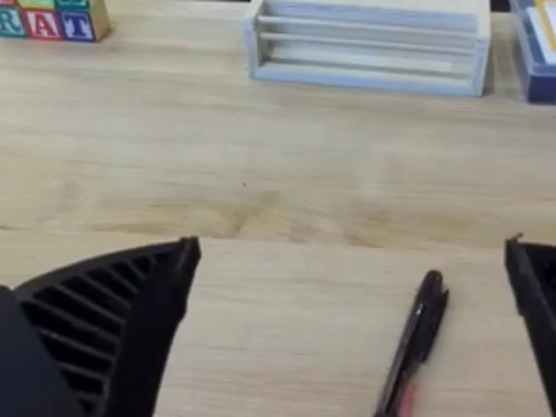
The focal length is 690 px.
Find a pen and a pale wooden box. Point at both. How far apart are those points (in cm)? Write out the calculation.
Pen: at (416, 344), depth ≈ 34.4 cm
Pale wooden box: at (348, 25), depth ≈ 53.2 cm
Offset in the image plane ≈ 20.8 cm
Depth offset = 53.2 − 34.4 = 18.8 cm
Total distance = √(offset in the image plane² + depth offset²) = √(20.8² + 18.8²) = 28.0 cm
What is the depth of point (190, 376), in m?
0.337
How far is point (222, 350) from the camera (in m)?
0.349
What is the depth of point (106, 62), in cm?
56.0
